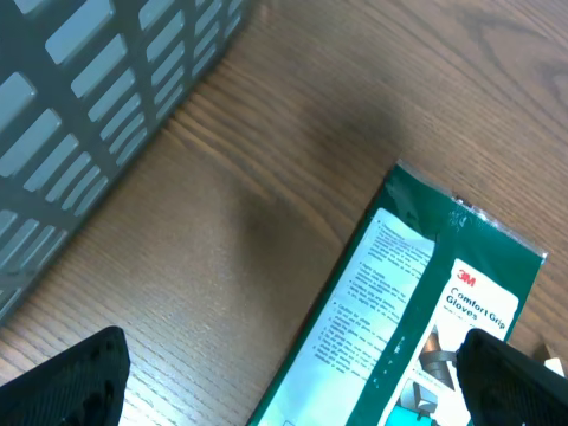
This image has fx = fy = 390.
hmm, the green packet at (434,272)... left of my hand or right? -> right
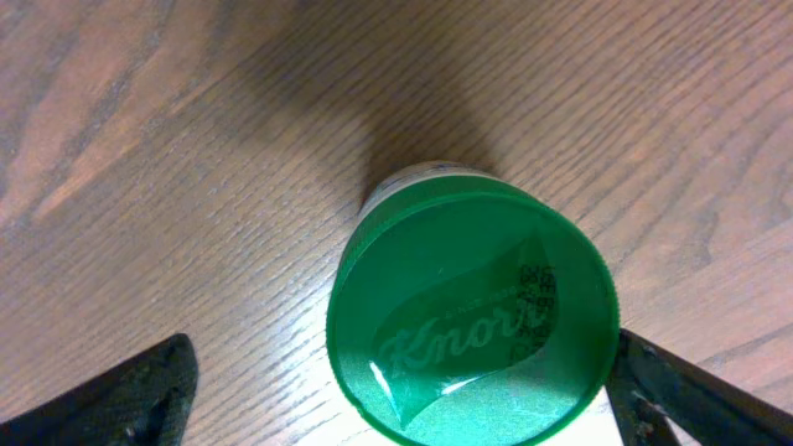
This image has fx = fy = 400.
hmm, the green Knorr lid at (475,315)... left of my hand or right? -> right
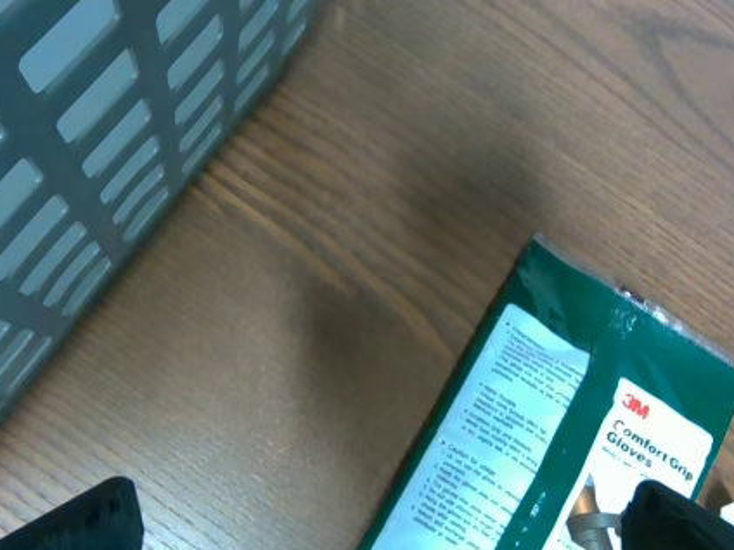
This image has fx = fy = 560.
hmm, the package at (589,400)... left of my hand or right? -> right
